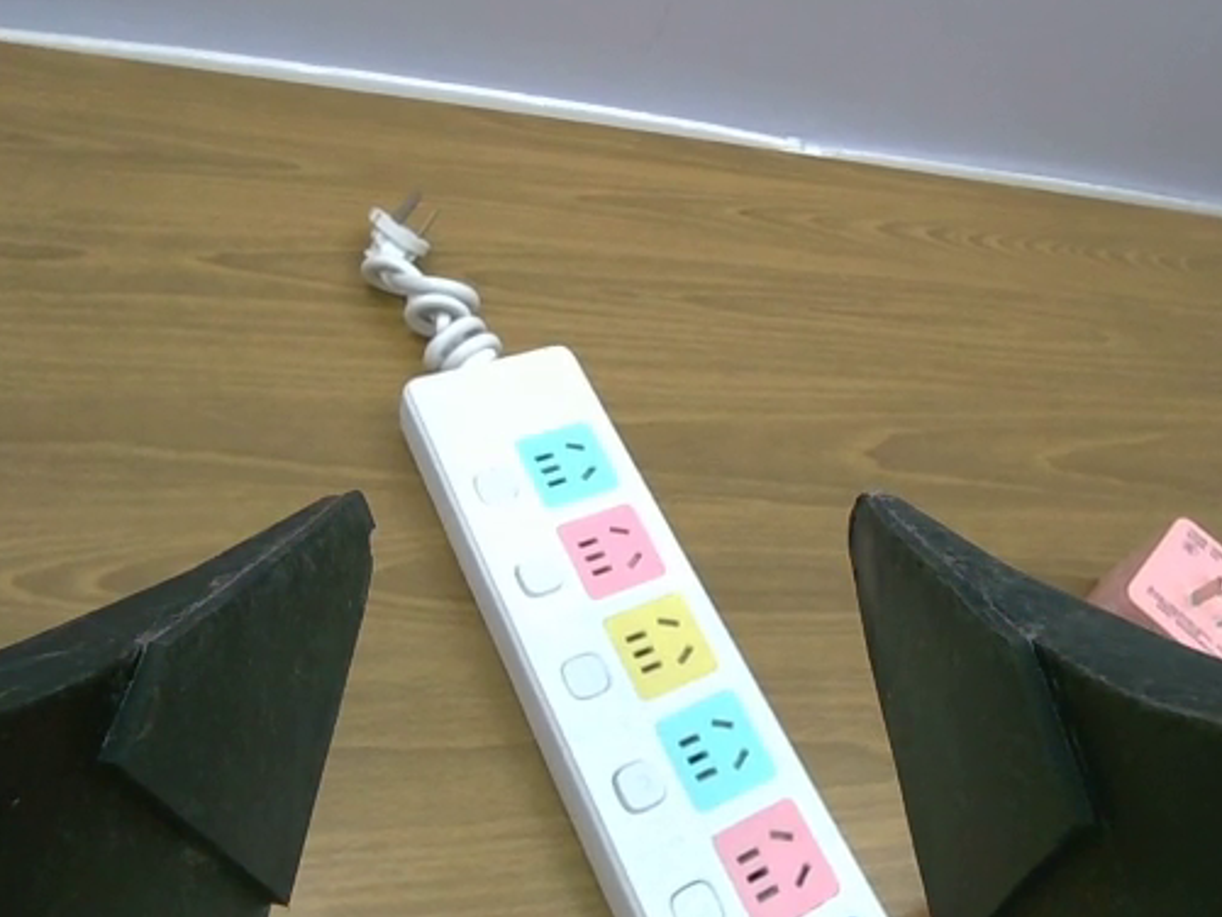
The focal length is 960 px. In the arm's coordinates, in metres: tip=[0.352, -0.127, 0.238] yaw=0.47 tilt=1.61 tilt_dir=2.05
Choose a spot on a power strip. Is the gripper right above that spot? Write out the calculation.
Power strip: pixel (725, 869)
Where the gripper would land: (466, 891)
Error right in the image ~ 0.081 m
Error up in the image ~ 0.005 m
Image right, in the arm's axes = (cos(yaw), sin(yaw)) = (cos(0.47), sin(0.47)) = (0.892, 0.453)
Image up, in the arm's axes = (-sin(yaw), cos(yaw)) = (-0.453, 0.892)
Move = error right * image right + error up * image up = 0.081 * (0.892, 0.453) + 0.005 * (-0.453, 0.892) = (0.070, 0.041) m
Target = tip + move = (0.352, -0.127) + (0.070, 0.041) = (0.422, -0.086) m
Length of the move = sqrt(0.070**2 + 0.041**2) = 0.081 m
Lined up (within 0.02 m)? 0.081 >= 0.02, so no
